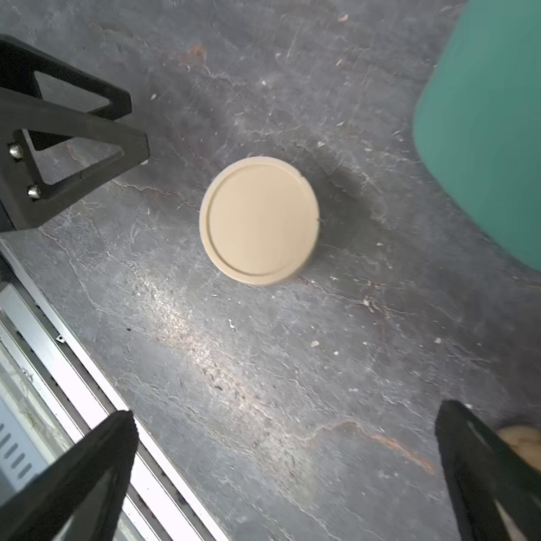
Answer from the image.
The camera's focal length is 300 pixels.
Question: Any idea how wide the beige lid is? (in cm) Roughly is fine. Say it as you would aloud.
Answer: eight centimetres

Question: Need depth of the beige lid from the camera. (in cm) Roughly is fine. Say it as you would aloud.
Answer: twenty centimetres

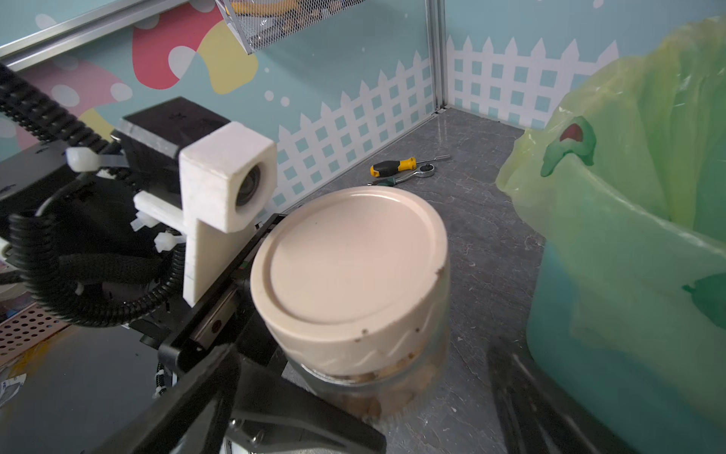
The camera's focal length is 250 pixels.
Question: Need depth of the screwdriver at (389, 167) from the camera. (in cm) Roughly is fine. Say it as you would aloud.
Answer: sixty centimetres

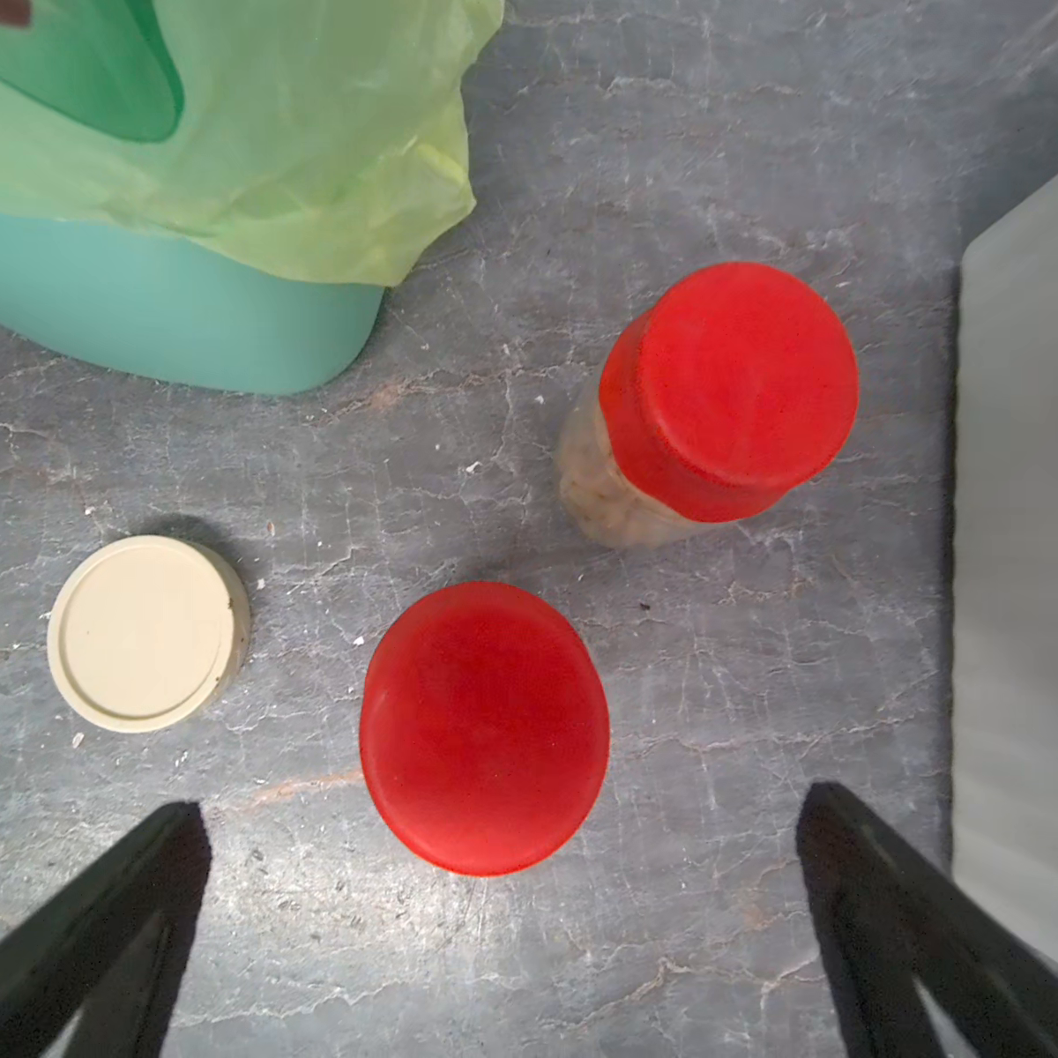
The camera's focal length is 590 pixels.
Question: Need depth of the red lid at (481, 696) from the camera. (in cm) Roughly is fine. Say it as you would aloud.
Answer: sixteen centimetres

